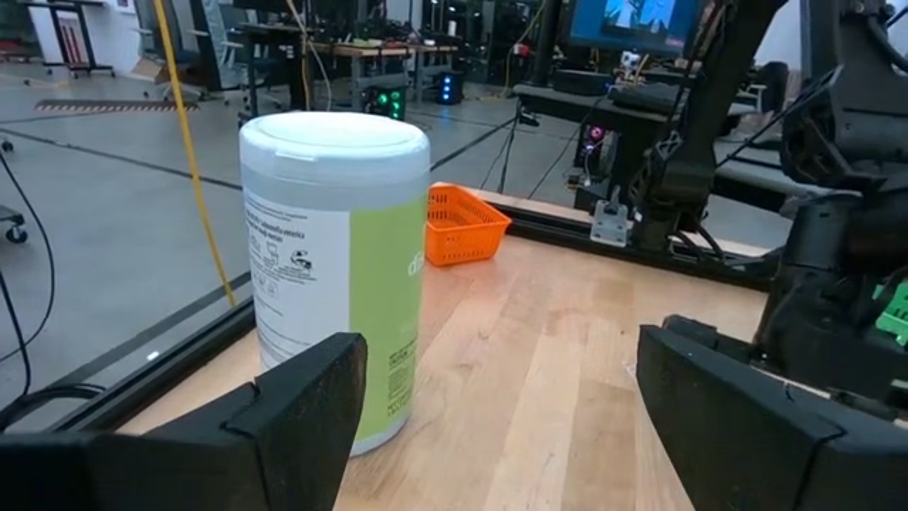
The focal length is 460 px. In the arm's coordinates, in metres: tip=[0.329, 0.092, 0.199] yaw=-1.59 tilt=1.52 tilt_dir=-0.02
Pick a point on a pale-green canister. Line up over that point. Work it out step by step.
Pale-green canister: pixel (334, 270)
Spot straight below the gripper: below the picture
Error right in the picture ≈ -0.074 m
Error up in the picture ≈ 0.132 m
Picture right, in the arm's axes = (cos(yaw), sin(yaw)) = (cos(-1.59), sin(-1.59)) = (-0.019, -1.000)
Picture up, in the arm's axes = (-sin(yaw), cos(yaw)) = (1.000, -0.019)
Move = error right × picture right + error up × picture up = -0.074 × (-0.019, -1.000) + 0.132 × (1.000, -0.019) = (0.133, 0.071) m
New position = tip + move = (0.329, 0.092) + (0.133, 0.071) = (0.462, 0.163) m
Distance to move = √(0.133² + 0.071²) = 0.151 m
Lined up before moving (within 0.02 m)? 0.151 ≥ 0.02, so no
